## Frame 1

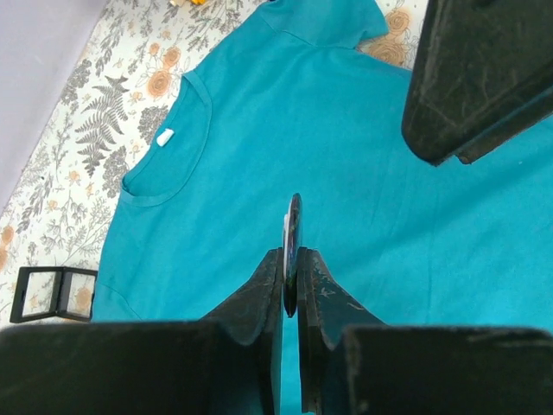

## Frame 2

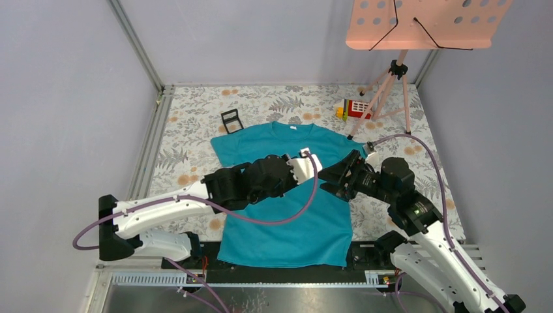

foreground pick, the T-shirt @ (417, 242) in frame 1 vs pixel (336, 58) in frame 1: the T-shirt @ (417, 242) in frame 1
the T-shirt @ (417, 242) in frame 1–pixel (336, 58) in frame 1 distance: 22.3 cm
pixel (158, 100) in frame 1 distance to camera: 53.1 cm
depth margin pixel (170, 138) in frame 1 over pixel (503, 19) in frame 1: 43.2 cm
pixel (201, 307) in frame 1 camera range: 44.6 cm
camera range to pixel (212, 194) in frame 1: 46.4 cm
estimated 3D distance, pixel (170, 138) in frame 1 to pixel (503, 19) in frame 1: 47.3 cm
